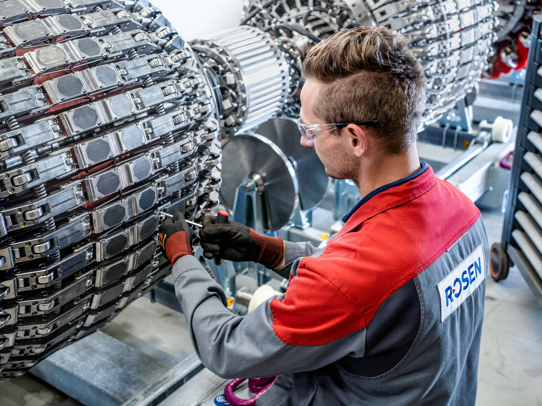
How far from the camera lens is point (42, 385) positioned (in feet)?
6.96

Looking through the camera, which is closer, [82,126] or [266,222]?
[82,126]

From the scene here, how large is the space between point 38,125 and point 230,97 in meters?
0.91

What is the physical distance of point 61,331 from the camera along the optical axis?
1466 mm

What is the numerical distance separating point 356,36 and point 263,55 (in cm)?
91

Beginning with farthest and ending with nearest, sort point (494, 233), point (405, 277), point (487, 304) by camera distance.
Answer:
point (494, 233) → point (487, 304) → point (405, 277)

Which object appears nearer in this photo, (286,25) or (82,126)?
(82,126)

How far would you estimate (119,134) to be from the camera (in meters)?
1.35

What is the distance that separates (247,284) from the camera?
2715 millimetres

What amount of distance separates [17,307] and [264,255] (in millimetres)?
716

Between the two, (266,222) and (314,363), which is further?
(266,222)

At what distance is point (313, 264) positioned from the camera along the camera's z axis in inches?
44.4

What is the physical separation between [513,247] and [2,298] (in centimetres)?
238

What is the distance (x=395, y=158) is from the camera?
120cm

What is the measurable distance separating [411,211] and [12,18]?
1.01m

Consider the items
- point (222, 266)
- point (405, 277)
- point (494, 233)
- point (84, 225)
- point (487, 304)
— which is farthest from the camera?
point (494, 233)

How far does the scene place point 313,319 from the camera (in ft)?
3.57

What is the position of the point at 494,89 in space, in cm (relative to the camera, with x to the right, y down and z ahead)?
(200, -101, 483)

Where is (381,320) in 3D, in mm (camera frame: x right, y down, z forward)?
(224, 239, 1089)

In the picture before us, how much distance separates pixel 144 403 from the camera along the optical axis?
1690 millimetres

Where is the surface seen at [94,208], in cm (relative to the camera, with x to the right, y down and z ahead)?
(-45, 1, 135)

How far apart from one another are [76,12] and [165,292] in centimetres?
124

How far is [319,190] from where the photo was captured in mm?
2588
